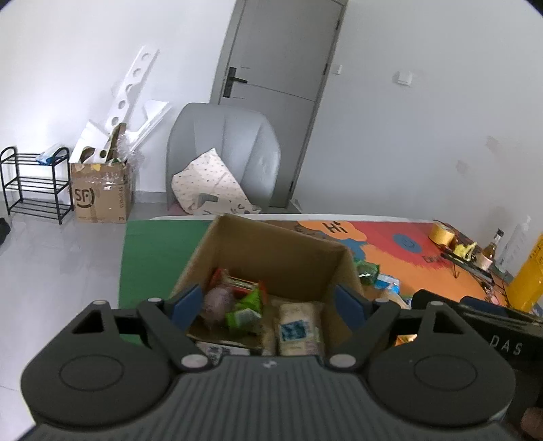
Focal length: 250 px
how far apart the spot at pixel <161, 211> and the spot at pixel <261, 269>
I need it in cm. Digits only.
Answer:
166.9
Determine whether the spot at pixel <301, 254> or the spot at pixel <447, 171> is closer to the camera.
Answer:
spot at pixel <301, 254>
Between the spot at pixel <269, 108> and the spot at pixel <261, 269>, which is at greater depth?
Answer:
spot at pixel <269, 108>
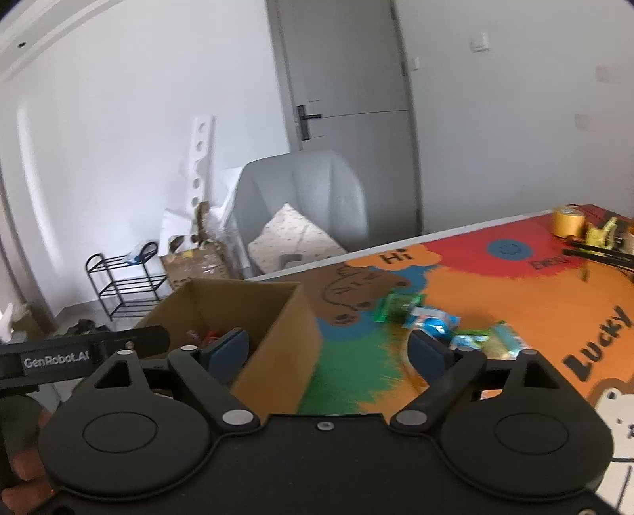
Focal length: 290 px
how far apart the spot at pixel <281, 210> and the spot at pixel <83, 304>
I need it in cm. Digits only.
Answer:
217.2
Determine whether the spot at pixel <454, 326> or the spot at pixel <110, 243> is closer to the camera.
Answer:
spot at pixel <454, 326>
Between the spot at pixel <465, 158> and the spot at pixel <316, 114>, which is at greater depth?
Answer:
spot at pixel <316, 114>
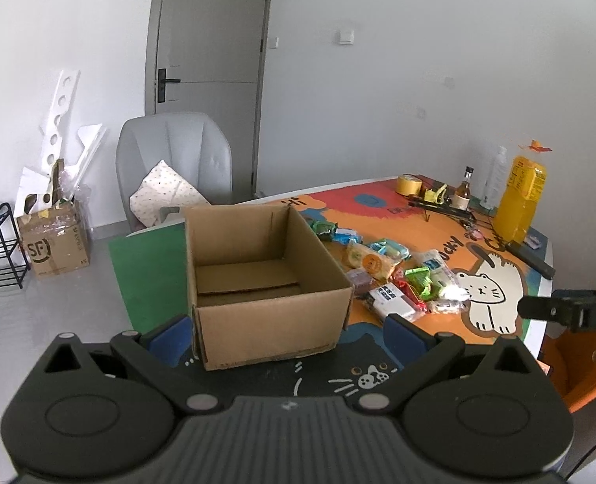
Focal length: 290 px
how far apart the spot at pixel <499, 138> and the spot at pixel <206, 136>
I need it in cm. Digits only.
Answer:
117.4
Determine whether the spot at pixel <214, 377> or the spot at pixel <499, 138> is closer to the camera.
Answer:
spot at pixel <214, 377>
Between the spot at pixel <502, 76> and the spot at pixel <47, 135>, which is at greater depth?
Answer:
spot at pixel <47, 135>
